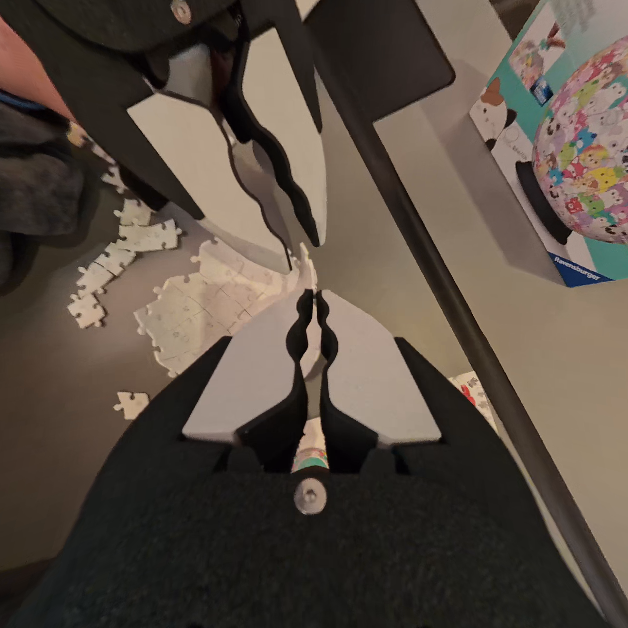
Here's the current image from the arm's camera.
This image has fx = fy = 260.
Estimate, in the real 3D scene, the distance from the dark sleeve seen at [30, 190] to the puzzle box seen at [577, 153].
A: 104.4 inches B: 16.7 inches C: 30.7 inches D: 56.7 inches
-> B: 16.7 inches
Depth order question: does the point at [68, 502] come after the puzzle box seen at [577, 153] going away from the camera?
A: No B: Yes
-> B: Yes
Tell me the distance between the point at [87, 186] and the point at [507, 256].
A: 16.6 inches B: 55.1 inches C: 36.9 inches D: 24.8 inches
-> A: 16.6 inches
What distance separates the point at [374, 117] from the camera?
A: 18.0 inches B: 10.3 inches
-> B: 10.3 inches
Need depth of the point at [507, 256] from the camera.
A: 9.7 inches B: 17.8 inches
-> A: 9.7 inches
So is the dark sleeve seen at [30, 190] further from the camera than 4 inches, would you say?
A: No B: Yes
-> B: Yes
From the camera, how far is the point at [87, 186]?
A: 44.9 inches B: 21.9 inches C: 10.7 inches
-> C: 10.7 inches
